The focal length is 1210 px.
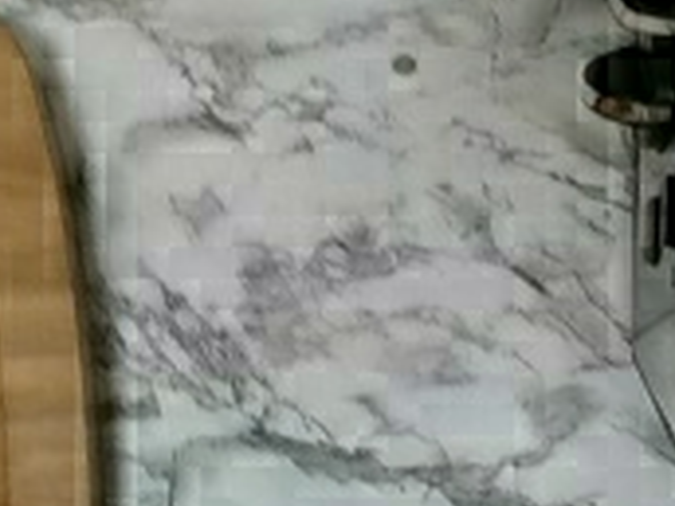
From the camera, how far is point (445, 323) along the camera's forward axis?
0.303 m

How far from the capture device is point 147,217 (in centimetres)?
30.9

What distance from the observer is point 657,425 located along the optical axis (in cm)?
29.6

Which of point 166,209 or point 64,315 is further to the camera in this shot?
point 166,209

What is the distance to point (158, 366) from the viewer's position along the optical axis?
0.300 meters

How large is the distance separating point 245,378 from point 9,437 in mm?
53

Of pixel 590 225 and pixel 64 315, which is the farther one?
pixel 590 225

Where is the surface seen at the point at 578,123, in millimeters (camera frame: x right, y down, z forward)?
(64, -34, 317)

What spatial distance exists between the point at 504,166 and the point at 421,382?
0.061 meters

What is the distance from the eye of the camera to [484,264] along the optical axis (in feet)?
1.006

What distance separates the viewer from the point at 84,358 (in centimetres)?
28.7

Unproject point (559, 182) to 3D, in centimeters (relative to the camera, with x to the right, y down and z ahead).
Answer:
(5.7, -1.8, 31.3)

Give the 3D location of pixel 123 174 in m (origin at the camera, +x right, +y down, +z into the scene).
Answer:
(-0.052, -0.020, 0.312)

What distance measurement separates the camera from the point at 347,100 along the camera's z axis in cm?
31.8

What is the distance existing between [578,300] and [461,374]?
0.036 metres

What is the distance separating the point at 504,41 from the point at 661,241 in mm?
93

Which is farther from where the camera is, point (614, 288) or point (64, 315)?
point (614, 288)

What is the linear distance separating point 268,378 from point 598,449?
0.082 meters

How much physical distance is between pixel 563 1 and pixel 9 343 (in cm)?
16.4

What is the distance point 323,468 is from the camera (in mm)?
294

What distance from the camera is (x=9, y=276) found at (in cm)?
28.6
